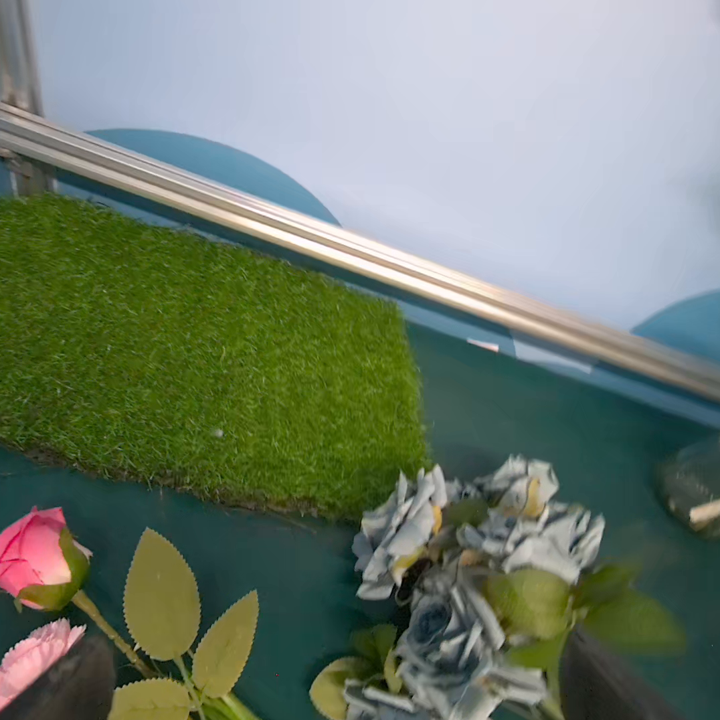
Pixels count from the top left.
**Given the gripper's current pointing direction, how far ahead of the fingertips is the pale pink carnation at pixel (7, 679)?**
0.071 m.

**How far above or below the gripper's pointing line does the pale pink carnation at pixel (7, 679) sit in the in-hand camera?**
Down 0.131 m.

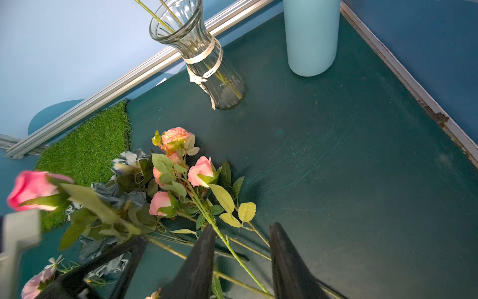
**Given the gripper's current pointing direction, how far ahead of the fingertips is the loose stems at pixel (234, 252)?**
0.134 m.

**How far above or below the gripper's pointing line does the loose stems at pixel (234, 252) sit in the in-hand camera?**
Down 0.228 m.

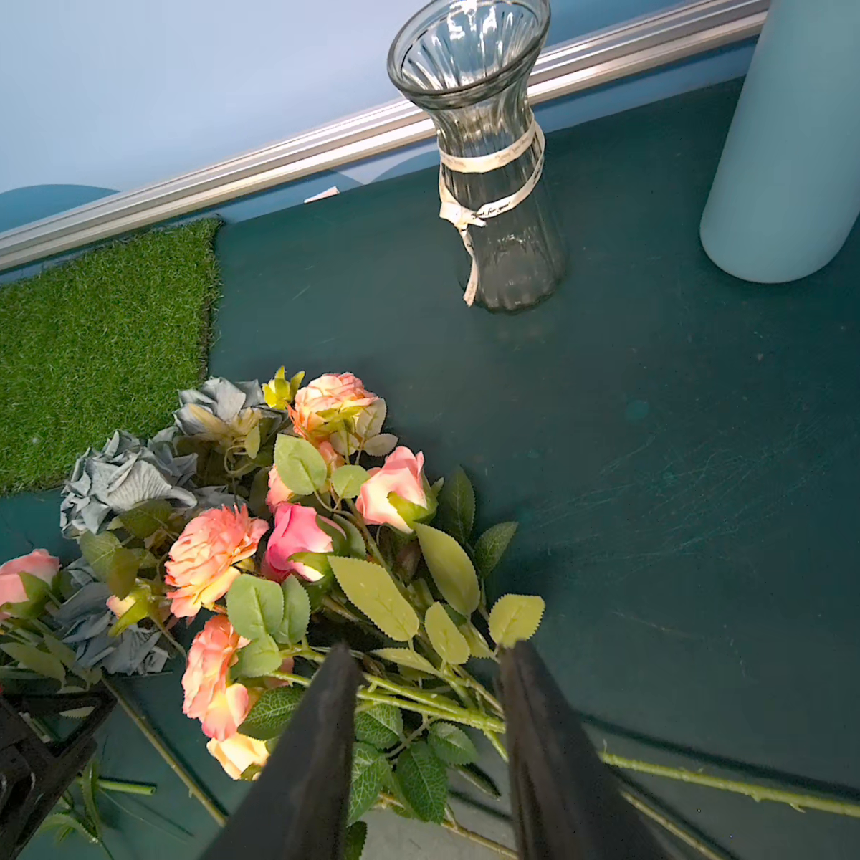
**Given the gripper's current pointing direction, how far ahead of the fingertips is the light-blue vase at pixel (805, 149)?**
0.269 m.

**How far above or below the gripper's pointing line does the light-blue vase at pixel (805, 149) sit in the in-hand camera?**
Up 0.089 m.

